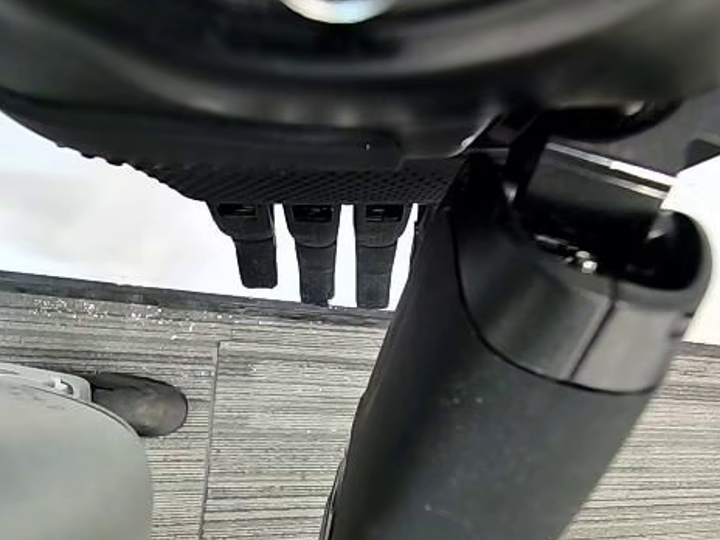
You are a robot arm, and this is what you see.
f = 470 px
Pixel column 128, row 146 and pixel column 253, row 235 differ in depth, and the closer of them is pixel column 128, row 146.
From the viewpoint of this photo, pixel column 609, row 394 is 58 millimetres away.
Seen from the camera, pixel column 168, row 385 lies at a depth of 533 millimetres.
The distance between the lens and pixel column 245, row 199 is 95 millimetres.
Looking through the camera, pixel column 255, row 376 is about 569 millimetres away.
From where the picture was taken, pixel column 238, row 312 is about 572 millimetres away.
